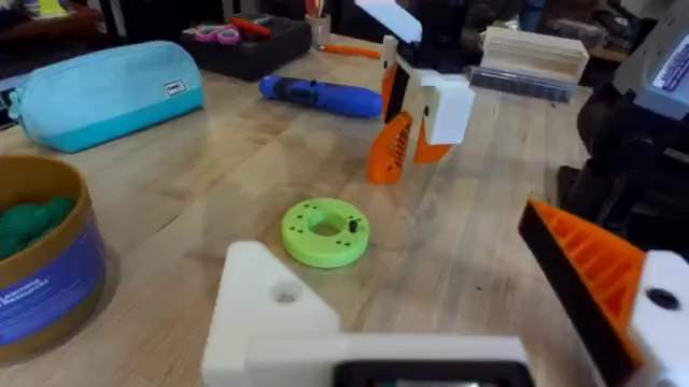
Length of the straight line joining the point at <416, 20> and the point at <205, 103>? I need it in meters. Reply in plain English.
From the point at <416, 20> to the point at <205, 103> it is 0.402 meters.
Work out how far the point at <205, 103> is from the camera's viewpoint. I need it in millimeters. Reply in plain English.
In camera coordinates, the point at <205, 103> has a depth of 633 millimeters.
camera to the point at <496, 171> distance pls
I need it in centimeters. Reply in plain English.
The distance between the lens and the point at <496, 171> is 53.8 centimeters.
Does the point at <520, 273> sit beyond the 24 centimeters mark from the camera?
Yes.
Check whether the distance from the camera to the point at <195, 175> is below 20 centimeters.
No.
